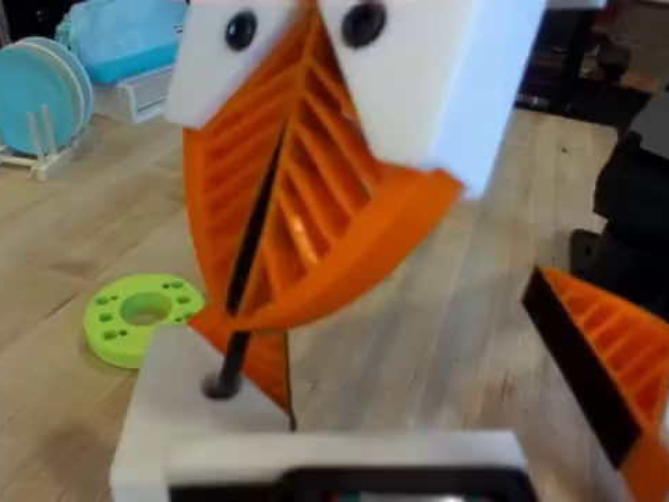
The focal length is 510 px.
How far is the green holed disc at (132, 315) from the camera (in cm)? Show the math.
Physical span ≈ 8.9 cm
Edge pixels: (94, 352), (175, 276)
Span in pixels = √((175 - 94)² + (352 - 276)²) = 111 px
Distance from the camera = focal length · physical span / span in pixels = 510 · 8.9 / 111 = 40.9 cm
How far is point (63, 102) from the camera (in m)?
0.572
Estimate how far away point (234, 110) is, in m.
0.157
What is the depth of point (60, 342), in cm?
38.2
